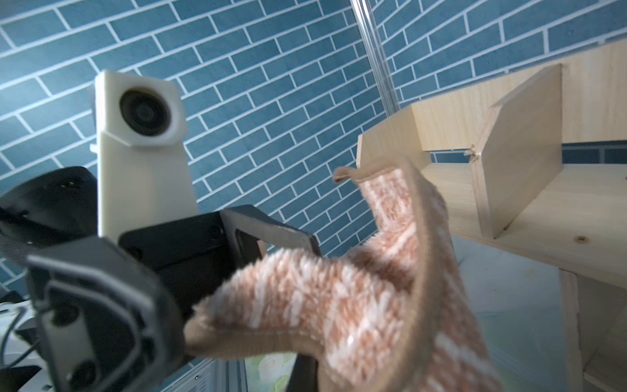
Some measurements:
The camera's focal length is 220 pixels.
Along the camera's viewing axis, pixel column 493, row 208 is 21.3 centimeters out.
Given pixel column 240, row 165 and pixel column 510, row 36, the farther one from the lens is pixel column 240, row 165.
Seen from the camera, pixel column 199, row 85 lies at a depth of 52.2 centimeters.
The segment joining pixel column 442, row 22 and pixel column 340, row 105 has a length of 28.6 centimeters.
Measured from the camera, the closer of pixel column 442, row 22 and pixel column 525, row 28 is pixel column 525, row 28.
Pixel column 199, row 85 lies at a distance from pixel column 525, row 28 of about 64.1 centimeters.
